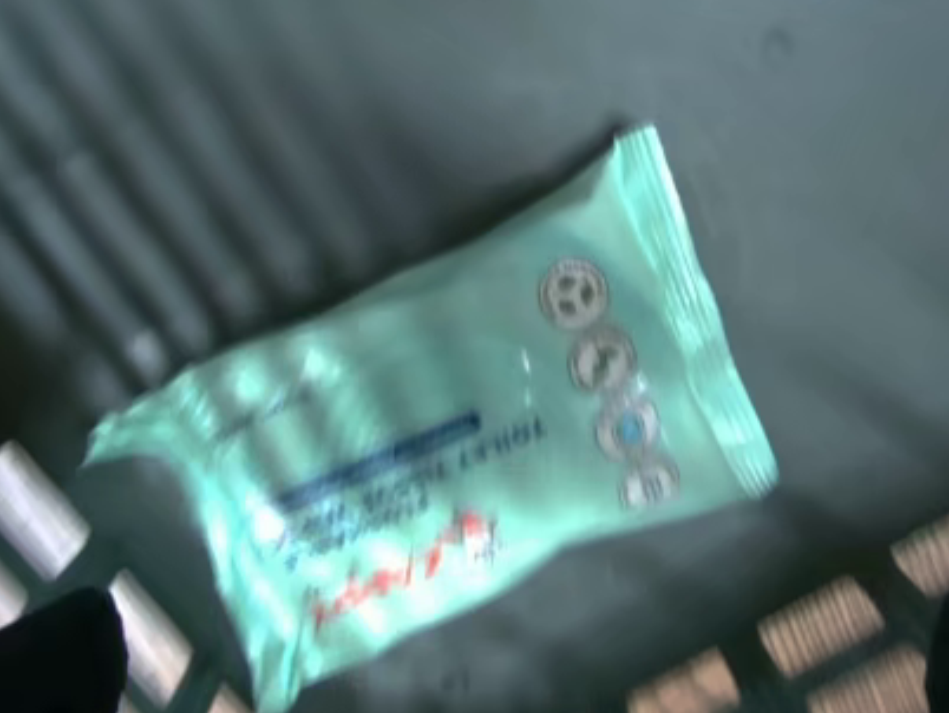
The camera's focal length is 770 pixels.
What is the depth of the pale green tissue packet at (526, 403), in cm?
16.5
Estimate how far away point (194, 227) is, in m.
0.165
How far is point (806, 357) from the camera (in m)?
0.184
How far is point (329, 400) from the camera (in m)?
0.157
